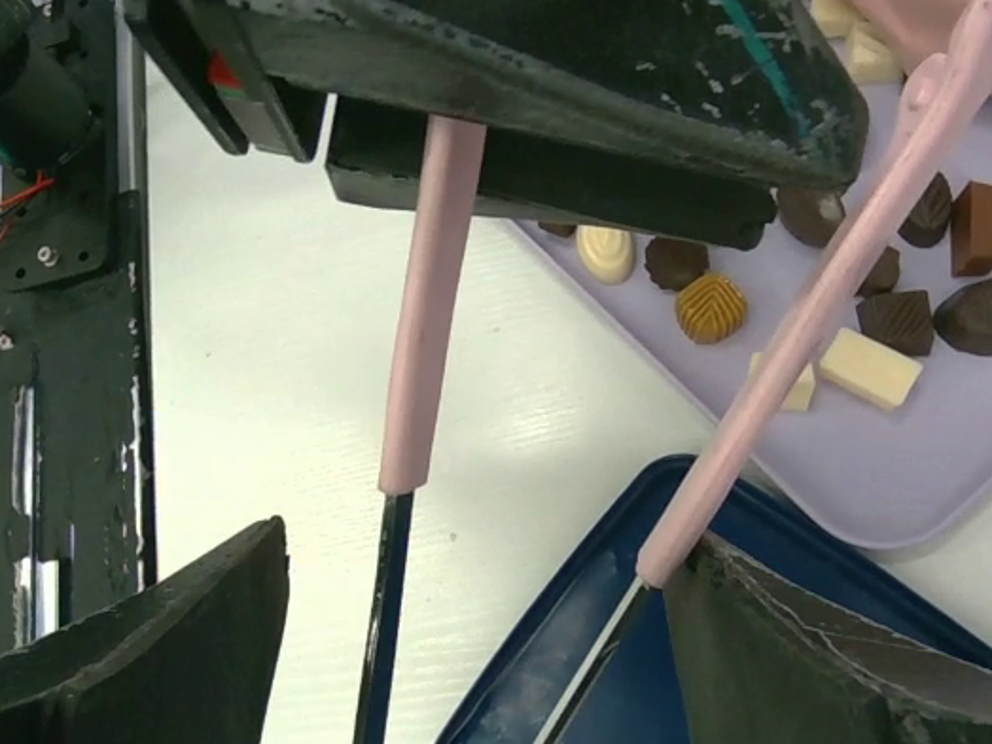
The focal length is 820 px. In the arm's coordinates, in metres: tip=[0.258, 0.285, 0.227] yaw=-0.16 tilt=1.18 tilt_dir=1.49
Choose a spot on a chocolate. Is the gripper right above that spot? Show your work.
Chocolate: pixel (977, 309)
Going straight down, the gripper lands at: (569, 623)
Gap right in the image ≈ 0.174 m
Gap up in the image ≈ 0.122 m
Image right, in the arm's axes = (cos(yaw), sin(yaw)) = (cos(-0.16), sin(-0.16)) = (0.987, -0.159)
Image up, in the arm's axes = (-sin(yaw), cos(yaw)) = (0.159, 0.987)
Move = gap right × image right + gap up × image up = 0.174 × (0.987, -0.159) + 0.122 × (0.159, 0.987) = (0.191, 0.093) m
Target = tip + move = (0.258, 0.285) + (0.191, 0.093) = (0.449, 0.378) m
Distance to move = √(0.191² + 0.093²) = 0.212 m
Lined up (within 0.02 m)? 0.212 ≥ 0.02, so no
